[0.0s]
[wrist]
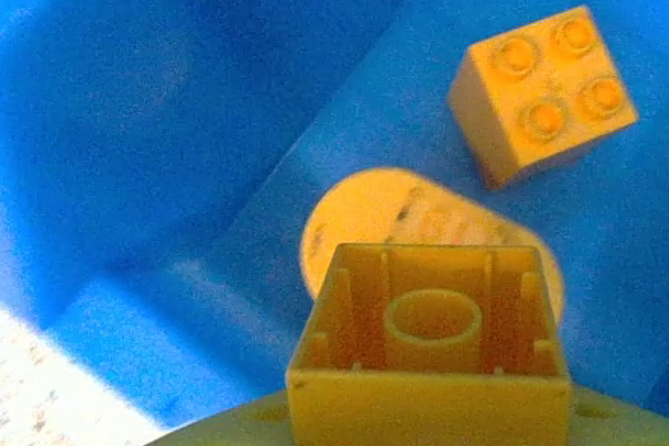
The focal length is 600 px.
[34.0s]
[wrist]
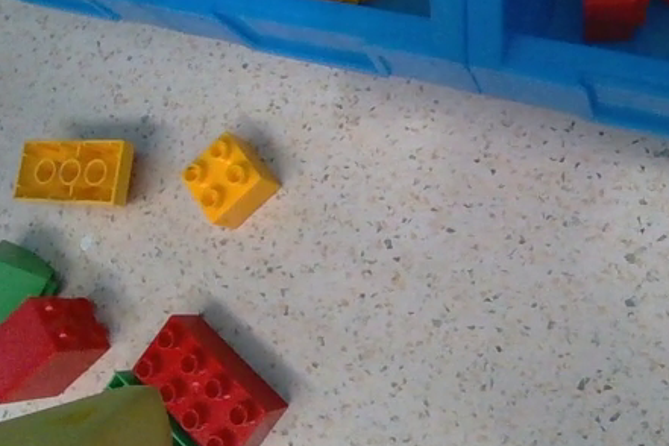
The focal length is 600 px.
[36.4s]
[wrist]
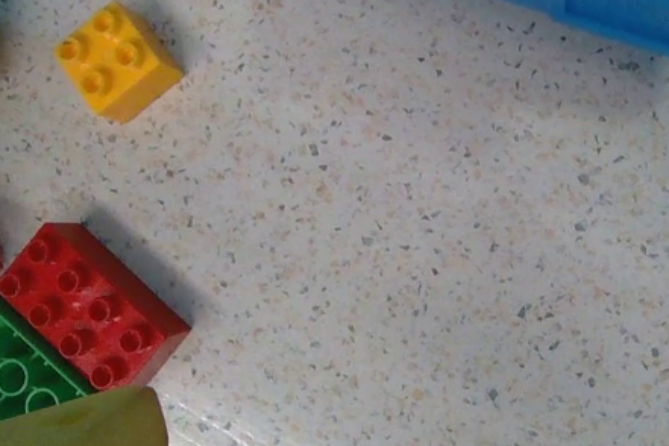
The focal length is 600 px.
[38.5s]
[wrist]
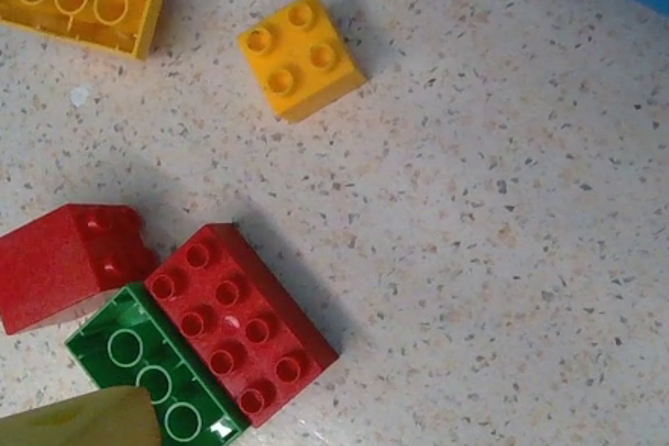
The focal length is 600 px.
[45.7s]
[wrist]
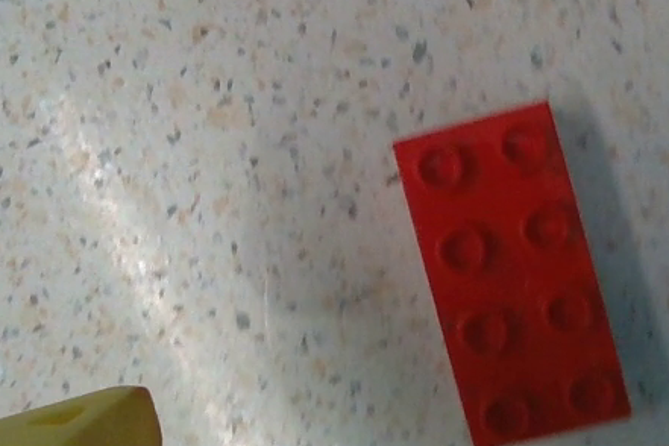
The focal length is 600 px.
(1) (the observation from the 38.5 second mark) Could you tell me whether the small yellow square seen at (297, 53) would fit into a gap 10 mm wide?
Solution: No.
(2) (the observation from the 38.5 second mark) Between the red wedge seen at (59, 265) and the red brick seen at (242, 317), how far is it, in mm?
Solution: Roughly 62 mm.
